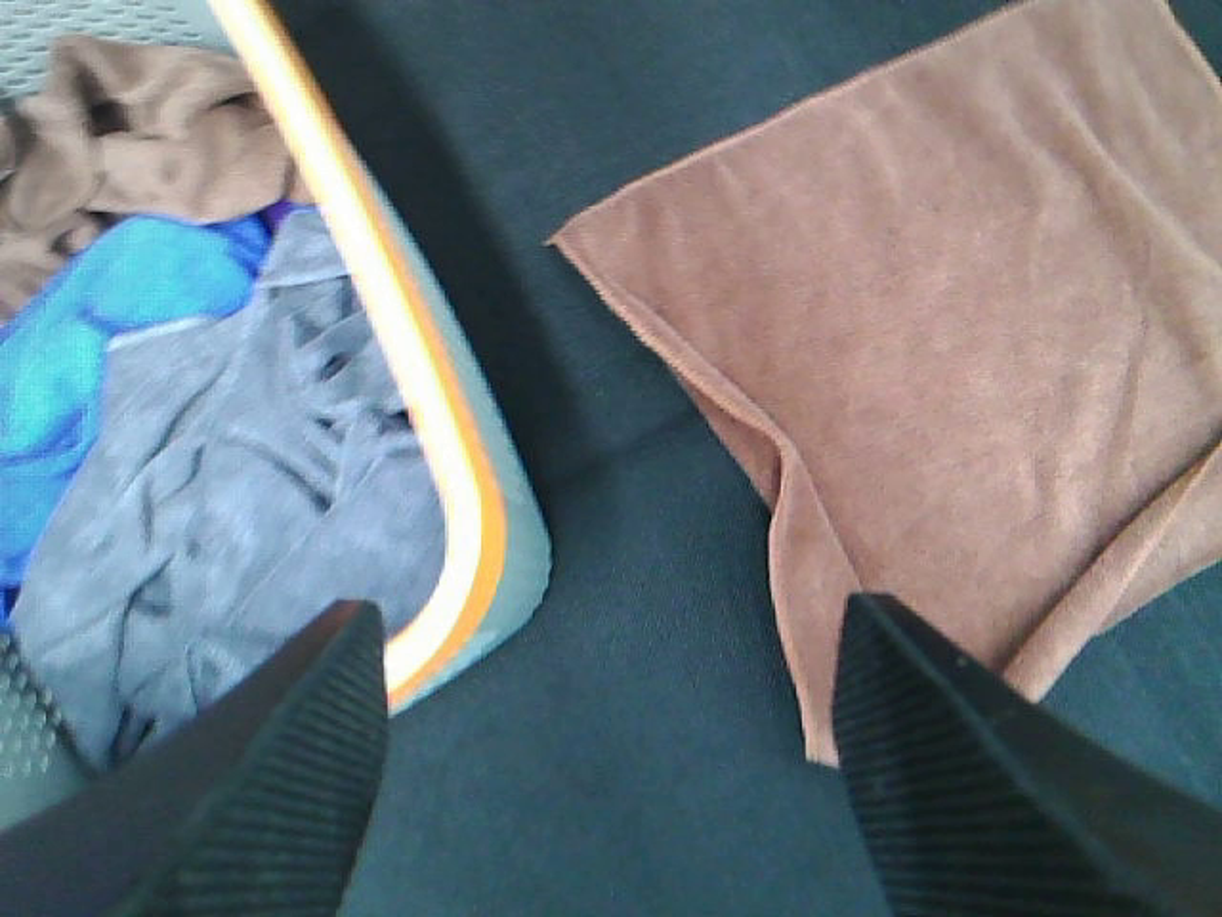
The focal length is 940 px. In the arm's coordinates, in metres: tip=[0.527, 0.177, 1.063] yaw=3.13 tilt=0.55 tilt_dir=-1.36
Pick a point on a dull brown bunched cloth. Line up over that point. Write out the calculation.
Dull brown bunched cloth: at (144, 123)
Where the gripper would land: (683, 604)
Gap right in the image: about -0.256 m
Gap up in the image: about 0.224 m
Image right, in the arm's axes = (cos(yaw), sin(yaw)) = (cos(3.13), sin(3.13)) = (-1.000, 0.012)
Image up, in the arm's axes = (-sin(yaw), cos(yaw)) = (-0.012, -1.000)
Move = gap right * image right + gap up * image up = -0.256 * (-1.000, 0.012) + 0.224 * (-0.012, -1.000) = (0.253, -0.227) m
New position = tip + move = (0.527, 0.177) + (0.253, -0.227) = (0.780, -0.050) m
Length of the move = sqrt(0.253^2 + (-0.227)^2) = 0.340 m
Already lined up (within 0.02 m)? 0.340 >= 0.02, so no
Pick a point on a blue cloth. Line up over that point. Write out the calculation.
Blue cloth: at (107, 325)
Where the gripper would land: (683, 604)
Gap right in the image: about -0.259 m
Gap up in the image: about 0.123 m
Image right, in the arm's axes = (cos(yaw), sin(yaw)) = (cos(3.13), sin(3.13)) = (-1.000, 0.012)
Image up, in the arm's axes = (-sin(yaw), cos(yaw)) = (-0.012, -1.000)
Move = gap right * image right + gap up * image up = -0.259 * (-1.000, 0.012) + 0.123 * (-0.012, -1.000) = (0.258, -0.126) m
New position = tip + move = (0.527, 0.177) + (0.258, -0.126) = (0.785, 0.051) m
Length of the move = sqrt(0.258^2 + (-0.126)^2) = 0.287 m
Already lined up (within 0.02 m)? 0.287 >= 0.02, so no
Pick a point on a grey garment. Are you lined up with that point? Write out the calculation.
Grey garment: at (249, 476)
Where the gripper would land: (683, 604)
Gap right in the image: about -0.179 m
Gap up in the image: about 0.052 m
Image right, in the arm's axes = (cos(yaw), sin(yaw)) = (cos(3.13), sin(3.13)) = (-1.000, 0.012)
Image up, in the arm's axes = (-sin(yaw), cos(yaw)) = (-0.012, -1.000)
Move = gap right * image right + gap up * image up = -0.179 * (-1.000, 0.012) + 0.052 * (-0.012, -1.000) = (0.178, -0.054) m
New position = tip + move = (0.527, 0.177) + (0.178, -0.054) = (0.705, 0.123) m
Length of the move = sqrt(0.178^2 + (-0.054)^2) = 0.186 m
Lined up (within 0.02 m)? 0.186 >= 0.02, so no
